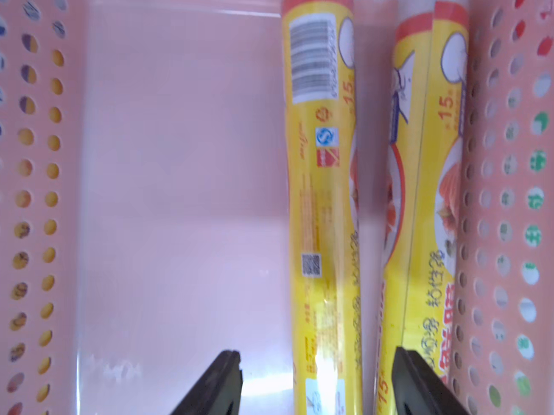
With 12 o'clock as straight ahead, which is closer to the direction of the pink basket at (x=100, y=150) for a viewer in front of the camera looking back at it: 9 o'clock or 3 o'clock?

3 o'clock.

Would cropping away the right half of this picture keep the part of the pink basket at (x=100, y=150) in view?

Yes.

